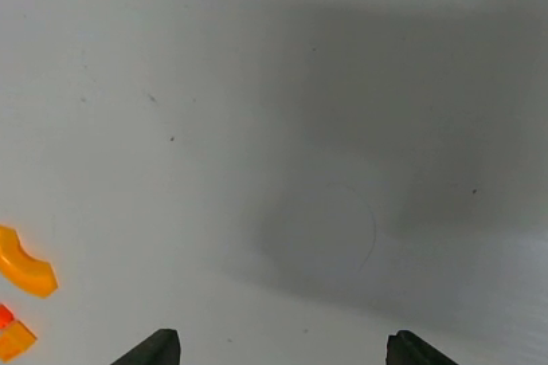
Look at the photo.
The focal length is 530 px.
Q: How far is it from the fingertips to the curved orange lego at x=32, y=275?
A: The curved orange lego at x=32, y=275 is 166 mm away.
